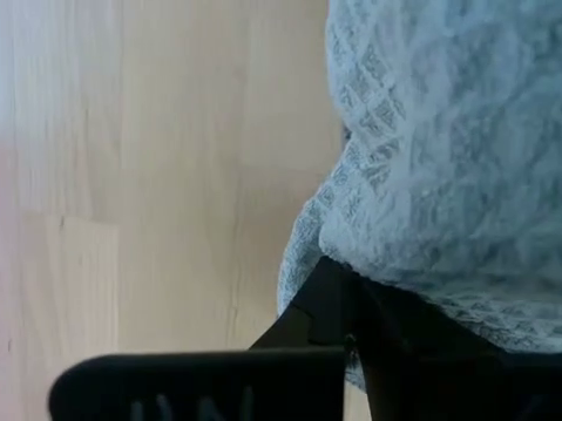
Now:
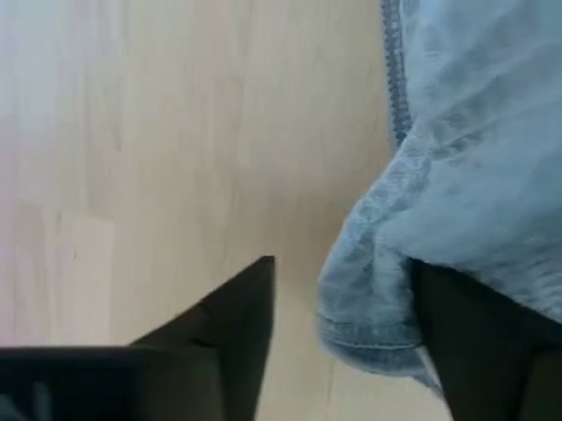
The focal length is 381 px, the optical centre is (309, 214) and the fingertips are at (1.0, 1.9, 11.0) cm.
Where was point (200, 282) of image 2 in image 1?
[208, 284]
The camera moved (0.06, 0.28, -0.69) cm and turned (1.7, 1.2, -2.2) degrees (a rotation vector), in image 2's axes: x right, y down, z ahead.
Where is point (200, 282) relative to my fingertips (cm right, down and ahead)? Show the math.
Same point in image 1: (208, 284)
Lens distortion: small, but the shift is too small to rely on once the turn is undone
Depth ≈ 14.5 cm
Right of the camera = (x - centre x) × depth / focal length = (200 - 309) × 14.5 / 381 = -4.1 cm
Down from the camera = (y - centre y) × depth / focal length = (282 - 214) × 14.5 / 381 = 2.6 cm
Offset = (right, down, depth) - fingertips = (-4.1, 2.6, 14.5) - (1.0, 1.9, 11.0) = (-5.1, 0.7, 3.5) cm
Between the fingers? no
